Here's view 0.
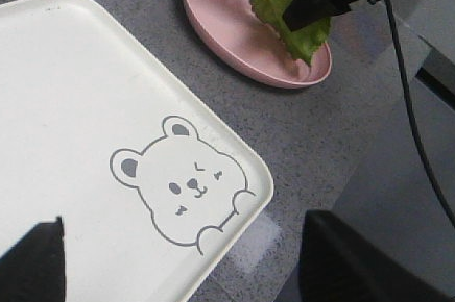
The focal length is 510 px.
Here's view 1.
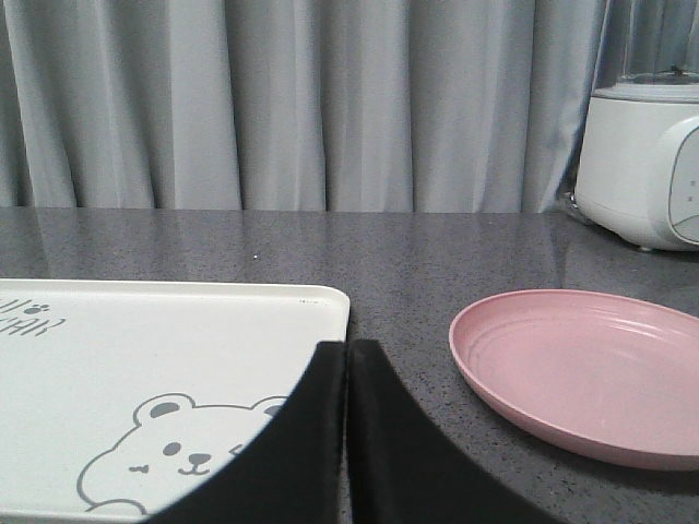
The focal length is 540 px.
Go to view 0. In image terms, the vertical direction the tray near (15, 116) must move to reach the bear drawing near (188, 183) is down.
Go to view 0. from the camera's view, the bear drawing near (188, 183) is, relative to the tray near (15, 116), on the right.
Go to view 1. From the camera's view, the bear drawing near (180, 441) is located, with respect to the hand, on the left.
